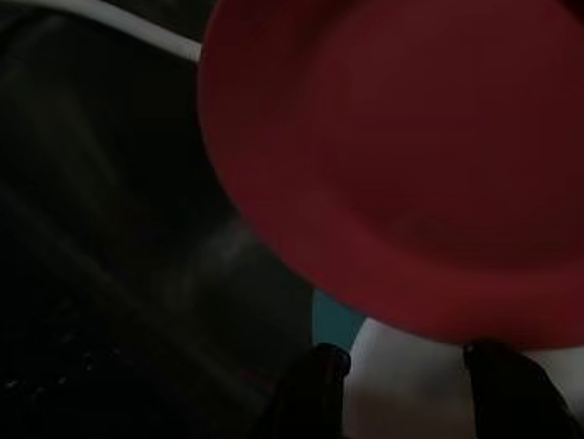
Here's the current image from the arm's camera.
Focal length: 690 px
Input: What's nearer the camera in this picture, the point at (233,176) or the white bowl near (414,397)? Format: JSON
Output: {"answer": "point at (233,176)"}
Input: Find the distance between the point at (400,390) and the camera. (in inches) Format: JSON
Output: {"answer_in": 12}
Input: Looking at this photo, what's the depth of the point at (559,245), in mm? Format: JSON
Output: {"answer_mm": 247}
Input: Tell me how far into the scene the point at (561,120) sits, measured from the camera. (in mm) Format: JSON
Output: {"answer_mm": 209}
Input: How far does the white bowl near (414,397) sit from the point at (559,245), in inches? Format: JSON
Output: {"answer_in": 4}
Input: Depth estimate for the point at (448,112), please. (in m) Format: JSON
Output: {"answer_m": 0.22}
